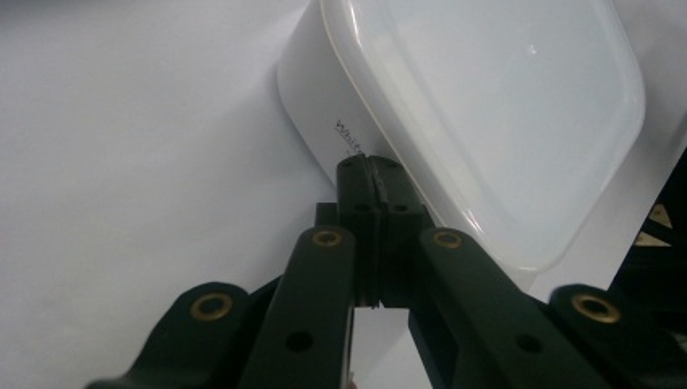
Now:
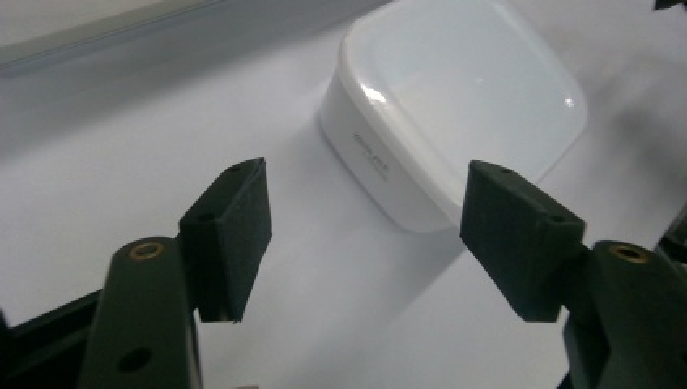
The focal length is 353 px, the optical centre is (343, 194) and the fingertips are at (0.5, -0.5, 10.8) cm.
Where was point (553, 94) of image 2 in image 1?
[611, 86]
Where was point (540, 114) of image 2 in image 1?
[597, 115]
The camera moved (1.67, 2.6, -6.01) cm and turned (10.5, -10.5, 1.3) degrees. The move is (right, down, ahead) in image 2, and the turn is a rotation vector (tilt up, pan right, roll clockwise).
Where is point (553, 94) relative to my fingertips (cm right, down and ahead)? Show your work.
Match in image 1: (611, 86)
Lens distortion: small
With the camera's turn undone = (611, 86) rotated by (-10.5, 10.5, -1.3) degrees = (712, 134)
Disparity in x = 712 − 553 = 159 px
Pixels from centre = 712 − 343 = 369 px
Depth = (focal length × move right − pixels from centre × move ahead) ÷ disparity = (353 × 1.67 − 369 × (-6.01)) ÷ 159 = (589.51 − (-2217.69)) ÷ 159 = 2807.2 ÷ 159 = 17.7 cm
Right of the camera = (x − centre x) × depth ÷ focal length = (553 − 343) × 17.7 ÷ 353 = 10.5 cm
Down from the camera = (y − centre y) × depth ÷ focal length = (94 − 194) × 17.7 ÷ 353 = -5.0 cm
From the fingertips = (right, down, depth) − fingertips = (10.5, -5.0, 17.7) − (0.5, -0.5, 10.8) = (10.0, -4.5, 6.9) cm
If I closed now, would that point be between the fingertips? no
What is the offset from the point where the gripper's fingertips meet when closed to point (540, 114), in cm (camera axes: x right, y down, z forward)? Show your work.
Match in image 1: (597, 115)
Lens distortion: small
With the camera's turn undone = (597, 115) rotated by (-10.5, 10.5, -1.3) degrees = (700, 166)
Disparity in x = 700 − 540 = 160 px
Pixels from centre = 700 − 343 = 357 px
Depth = (focal length × move right − pixels from centre × move ahead) ÷ disparity = (353 × 1.67 − 357 × (-6.01)) ÷ 160 = (589.51 − (-2145.57)) ÷ 160 = 2735.08 ÷ 160 = 17.1 cm
Right of the camera = (x − centre x) × depth ÷ focal length = (540 − 343) × 17.1 ÷ 353 = 9.5 cm
Down from the camera = (y − centre y) × depth ÷ focal length = (114 − 194) × 17.1 ÷ 353 = -3.9 cm
From the fingertips = (right, down, depth) − fingertips = (9.5, -3.9, 17.1) − (0.5, -0.5, 10.8) = (9.0, -3.4, 6.3) cm
If I closed now, would that point be between the fingertips? no
